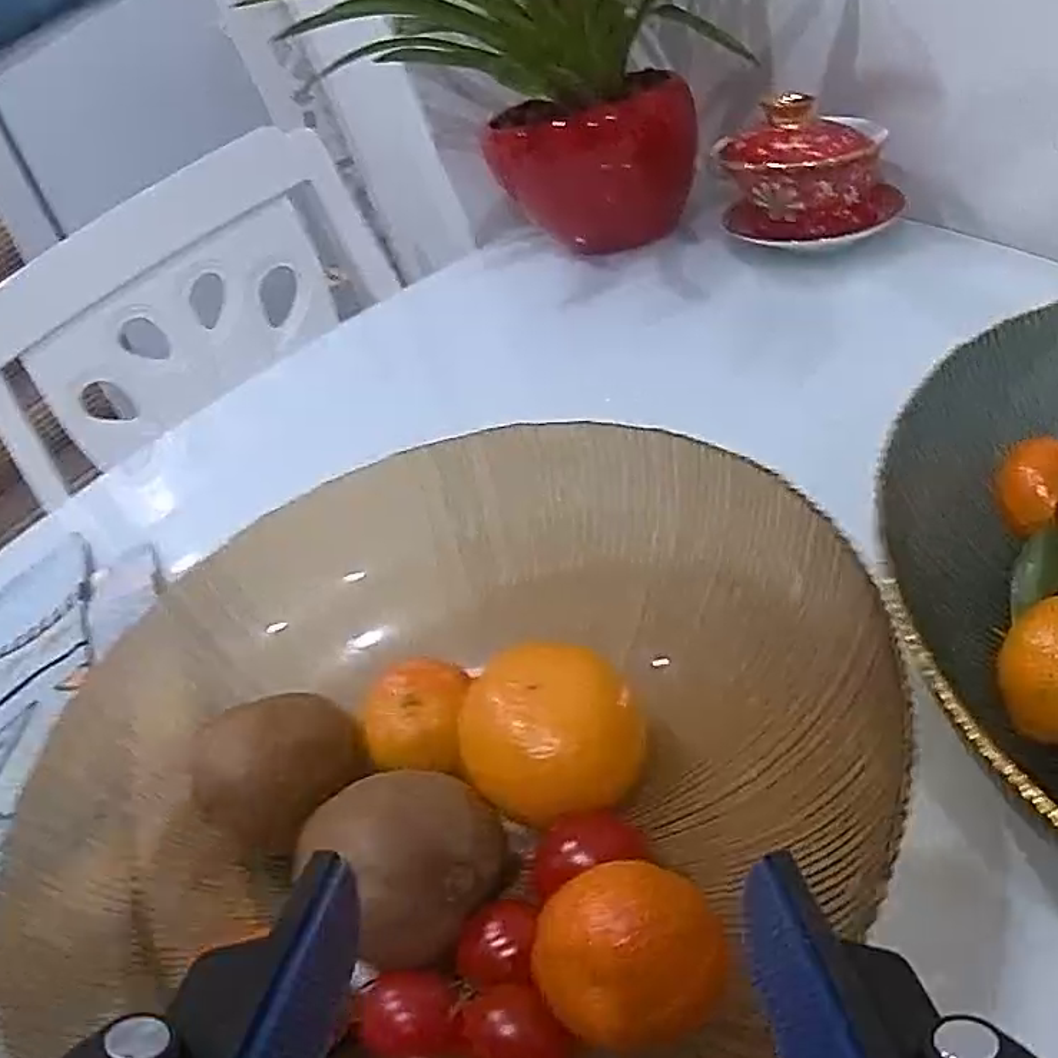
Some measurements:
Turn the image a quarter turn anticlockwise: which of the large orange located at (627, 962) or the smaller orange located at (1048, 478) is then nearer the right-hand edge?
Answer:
the large orange
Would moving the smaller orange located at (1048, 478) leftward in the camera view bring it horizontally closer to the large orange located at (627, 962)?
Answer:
yes
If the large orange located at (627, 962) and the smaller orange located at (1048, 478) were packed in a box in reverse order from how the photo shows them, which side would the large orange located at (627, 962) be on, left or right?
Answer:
right
